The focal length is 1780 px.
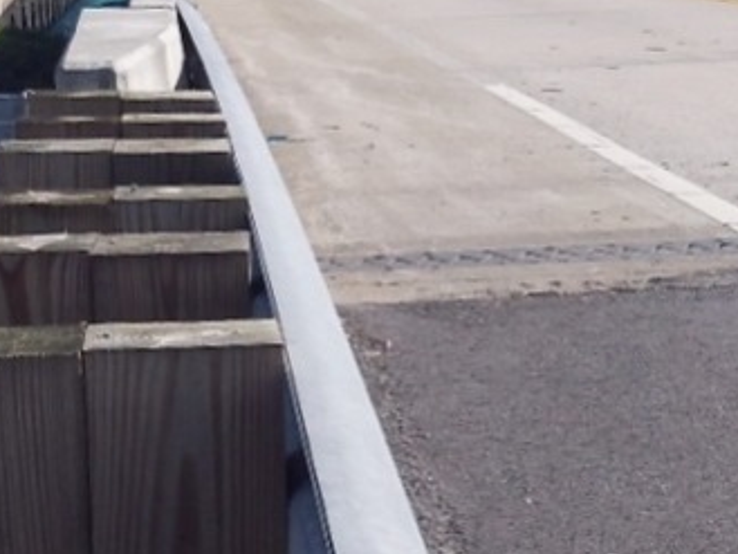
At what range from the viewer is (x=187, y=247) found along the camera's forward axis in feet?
10.0

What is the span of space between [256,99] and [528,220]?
16.7 ft

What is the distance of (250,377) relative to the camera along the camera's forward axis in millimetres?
2562

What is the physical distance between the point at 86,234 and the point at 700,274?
4.33 metres

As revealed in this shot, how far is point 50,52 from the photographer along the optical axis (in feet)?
71.9

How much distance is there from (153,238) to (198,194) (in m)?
0.45

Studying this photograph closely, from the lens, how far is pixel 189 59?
9.33 metres

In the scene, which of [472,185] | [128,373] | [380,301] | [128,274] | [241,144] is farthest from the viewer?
[472,185]

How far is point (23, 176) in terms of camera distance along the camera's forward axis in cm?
395

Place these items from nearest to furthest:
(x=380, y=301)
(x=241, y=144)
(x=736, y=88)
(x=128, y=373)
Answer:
1. (x=128, y=373)
2. (x=241, y=144)
3. (x=380, y=301)
4. (x=736, y=88)

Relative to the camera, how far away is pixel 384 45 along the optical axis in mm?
17015

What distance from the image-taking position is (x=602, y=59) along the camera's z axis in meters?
15.6

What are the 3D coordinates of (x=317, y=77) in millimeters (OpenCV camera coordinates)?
(-421, -1630, 14506)

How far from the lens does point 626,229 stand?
8.10 meters

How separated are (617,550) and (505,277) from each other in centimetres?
299

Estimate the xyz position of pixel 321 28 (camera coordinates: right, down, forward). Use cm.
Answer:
(-51, -268, 1908)

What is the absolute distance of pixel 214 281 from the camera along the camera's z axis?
10.0ft

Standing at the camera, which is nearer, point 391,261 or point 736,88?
point 391,261

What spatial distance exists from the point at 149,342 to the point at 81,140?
187cm

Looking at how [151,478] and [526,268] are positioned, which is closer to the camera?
[151,478]

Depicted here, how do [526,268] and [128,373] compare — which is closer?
[128,373]

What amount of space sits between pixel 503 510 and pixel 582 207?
4.21 m

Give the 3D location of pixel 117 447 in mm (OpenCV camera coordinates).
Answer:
(-356, 241, 2539)
